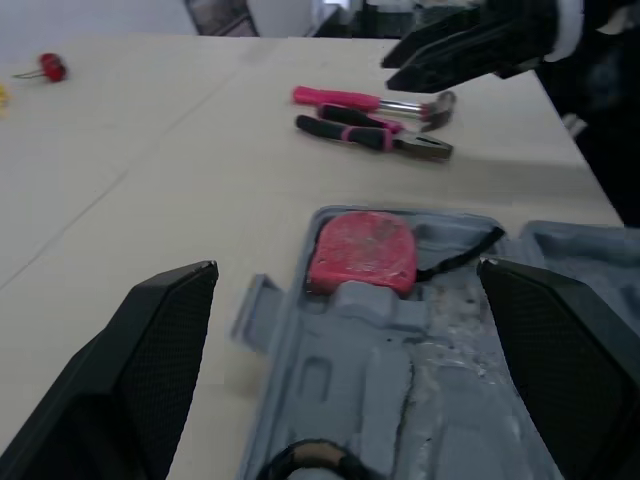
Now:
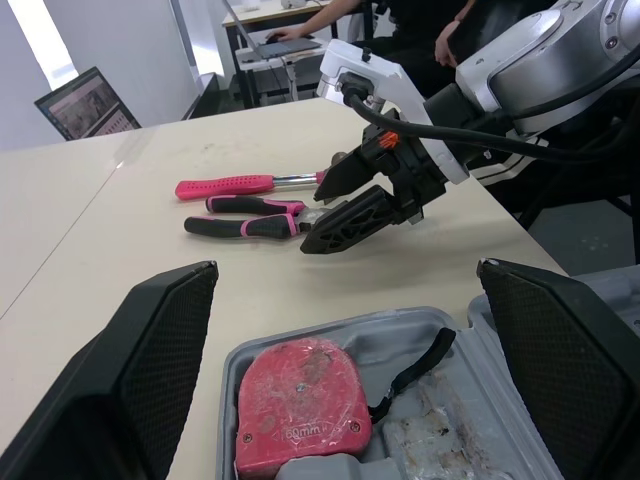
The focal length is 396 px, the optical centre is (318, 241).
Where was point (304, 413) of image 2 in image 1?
[367, 256]
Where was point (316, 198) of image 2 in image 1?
[416, 120]
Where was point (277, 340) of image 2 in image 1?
[358, 209]
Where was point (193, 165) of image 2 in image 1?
[310, 76]
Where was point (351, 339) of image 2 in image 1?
[417, 224]
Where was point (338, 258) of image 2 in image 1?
[421, 172]
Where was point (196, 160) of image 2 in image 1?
[314, 72]
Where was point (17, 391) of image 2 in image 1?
[157, 197]
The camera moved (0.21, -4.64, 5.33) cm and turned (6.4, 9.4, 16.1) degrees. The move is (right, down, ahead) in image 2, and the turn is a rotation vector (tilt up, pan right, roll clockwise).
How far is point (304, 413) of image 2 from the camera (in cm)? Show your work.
In image 1: (367, 256)
Lens distortion: small
With the camera's turn undone = (367, 256) rotated by (-6.4, -9.4, -16.1) degrees = (311, 295)
Shift in y = 295 − 413 = -118 px
Pixels from centre = 295 − 241 = 54 px
Depth = (focal length × move down − pixels from centre × move ahead) / shift = (396 × (-4.64) − 54 × 5.33) / (-118) = (-1837.44 − 287.82) / (-118) = -2125.26 / (-118) = 18.0 cm
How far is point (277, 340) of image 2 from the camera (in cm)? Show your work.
In image 1: (358, 209)
Lens distortion: small
With the camera's turn undone = (358, 209) rotated by (-6.4, -9.4, -16.1) degrees = (289, 252)
Shift in y = 252 − 340 = -88 px
Pixels from centre = 252 − 241 = 11 px
Depth = (focal length × move down − pixels from centre × move ahead) / shift = (396 × (-4.64) − 11 × 5.33) / (-88) = (-1837.44 − 58.63) / (-88) = -1896.07 / (-88) = 21.5 cm
